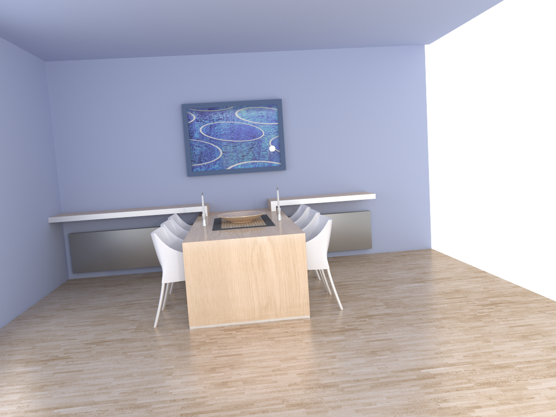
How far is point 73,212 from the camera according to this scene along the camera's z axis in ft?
19.8

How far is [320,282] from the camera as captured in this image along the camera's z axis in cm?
514

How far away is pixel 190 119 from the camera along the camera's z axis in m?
6.00

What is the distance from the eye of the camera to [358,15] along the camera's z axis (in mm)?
4758

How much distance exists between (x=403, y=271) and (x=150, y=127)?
3521 mm

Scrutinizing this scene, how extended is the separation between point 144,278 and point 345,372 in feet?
11.6

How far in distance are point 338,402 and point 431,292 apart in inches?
87.1

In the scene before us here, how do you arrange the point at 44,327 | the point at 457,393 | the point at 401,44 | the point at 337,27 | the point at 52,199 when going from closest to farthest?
1. the point at 457,393
2. the point at 44,327
3. the point at 337,27
4. the point at 52,199
5. the point at 401,44

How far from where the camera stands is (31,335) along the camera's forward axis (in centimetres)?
405

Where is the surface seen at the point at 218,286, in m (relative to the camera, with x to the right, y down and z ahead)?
(-0.49, 0.64, 3.94)

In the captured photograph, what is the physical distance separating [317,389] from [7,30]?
4222mm

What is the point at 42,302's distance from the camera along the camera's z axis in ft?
16.6

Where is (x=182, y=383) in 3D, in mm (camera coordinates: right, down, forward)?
(-593, 1080, 2978)

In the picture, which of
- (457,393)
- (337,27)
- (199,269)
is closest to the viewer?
(457,393)

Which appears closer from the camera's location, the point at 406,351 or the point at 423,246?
the point at 406,351

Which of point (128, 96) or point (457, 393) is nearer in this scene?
point (457, 393)

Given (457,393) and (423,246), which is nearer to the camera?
(457,393)

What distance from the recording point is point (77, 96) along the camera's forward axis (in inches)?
233

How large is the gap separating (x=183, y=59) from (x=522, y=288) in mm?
4572

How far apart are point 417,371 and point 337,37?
4003mm

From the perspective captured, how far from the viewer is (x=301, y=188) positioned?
6.29 meters

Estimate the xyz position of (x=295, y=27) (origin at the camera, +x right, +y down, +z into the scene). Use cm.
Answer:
(18, -190, 504)

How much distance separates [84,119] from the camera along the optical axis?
19.5 ft
